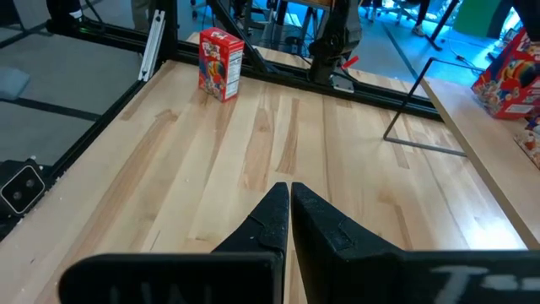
Operator: Which one is farther, camera-wise: the point at (14,165) or the point at (350,243)?
Robot: point at (14,165)
Operator: Need to know the nearer one: the point at (91,239) or the point at (99,74).
Robot: point at (91,239)
Operator: Compute the depth of the point at (187,252) in camera coordinates. (in metres) Leave out the unit.
Robot: 0.323
Operator: Where along the depth axis is the point at (286,260), counting from the camera? (in metres) Leave out the unit.
Robot: 0.338
Operator: 8.1 meters: is the point at (427,25) farther than that from the camera?
Robot: no
Operator: The point at (91,239) is how far from the point at (99,74)? (in metres) Leave out the unit.
Robot: 2.173
Operator: Could you work out the distance between the point at (187,252) and the point at (350,243)? (in metres) Leave out the unit.
Robot: 0.302
